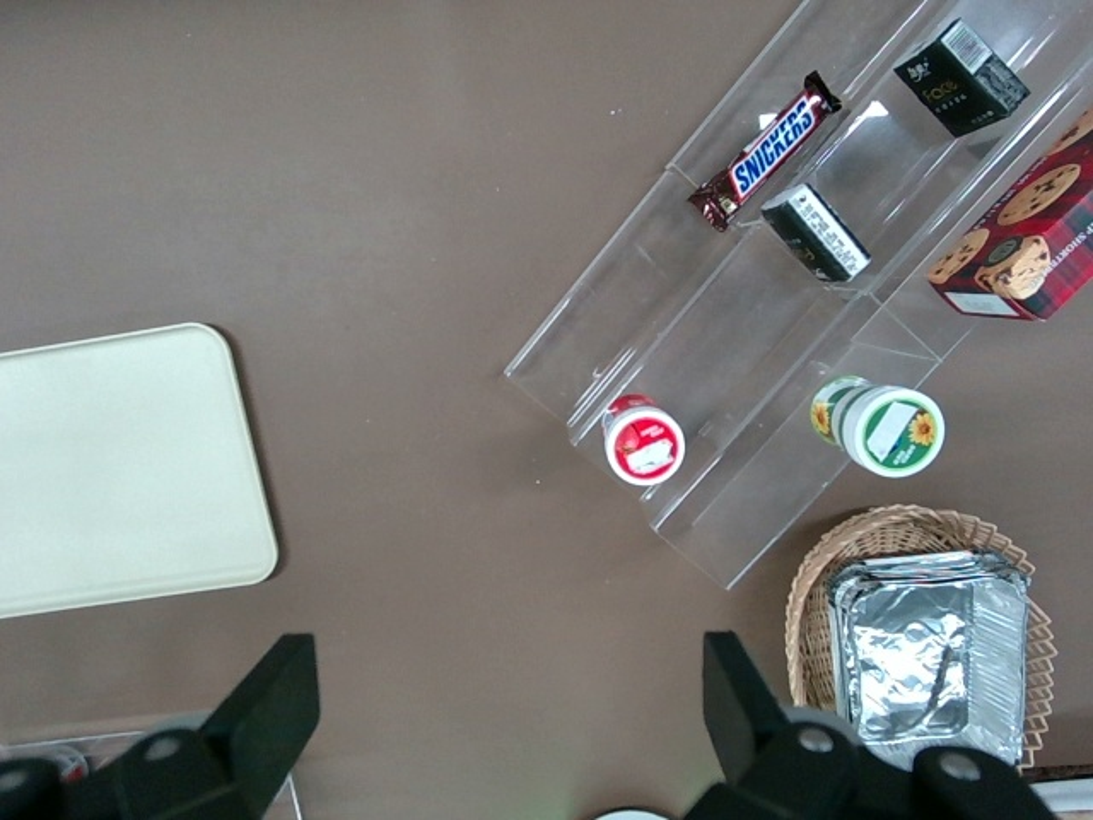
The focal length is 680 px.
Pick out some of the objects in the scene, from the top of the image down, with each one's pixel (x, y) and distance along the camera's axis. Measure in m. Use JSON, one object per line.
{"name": "chocolate candy bar", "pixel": [728, 190], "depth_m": 0.486}
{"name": "small black box", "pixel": [813, 233], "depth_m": 0.420}
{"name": "clear acrylic display rack", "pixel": [726, 333], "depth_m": 0.608}
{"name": "white green cylindrical container", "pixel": [888, 431], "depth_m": 0.391}
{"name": "round wicker basket", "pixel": [900, 530], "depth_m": 0.625}

